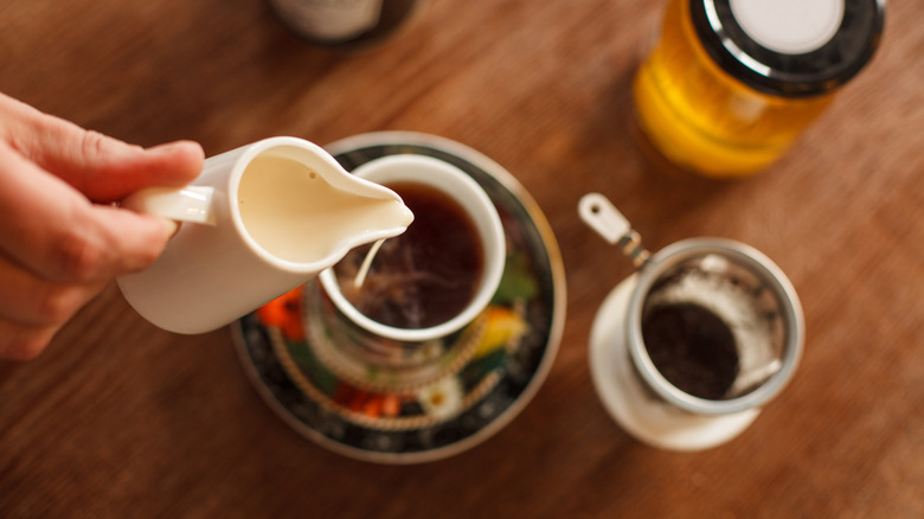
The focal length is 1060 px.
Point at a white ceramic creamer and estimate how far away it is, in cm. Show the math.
Pixel: (255, 232)
Edge pixels: (122, 292), (373, 183)
Apparent size = √((373 − 122)² + (292 − 183)²) = 274 px
Actual size ≈ 9.4 cm
Distance from the camera = focal length × actual size ÷ apparent size = 1060 × 9.4 ÷ 274 = 36.4 cm
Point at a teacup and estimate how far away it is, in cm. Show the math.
Pixel: (417, 268)
Edge pixels: (367, 363), (467, 175)
Apparent size = √((467 − 367)² + (363 − 175)²) = 213 px
Actual size ≈ 9.1 cm
Distance from the camera = focal length × actual size ÷ apparent size = 1060 × 9.1 ÷ 213 = 45.3 cm
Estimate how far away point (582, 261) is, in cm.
51.5
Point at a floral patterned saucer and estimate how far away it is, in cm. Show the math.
Pixel: (453, 383)
Edge pixels: (296, 428), (554, 241)
Apparent size = √((554 − 296)² + (428 − 241)²) = 319 px
Actual size ≈ 14.7 cm
Distance from the camera = focal length × actual size ÷ apparent size = 1060 × 14.7 ÷ 319 = 48.8 cm
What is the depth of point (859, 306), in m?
0.523
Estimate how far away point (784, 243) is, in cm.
52.7
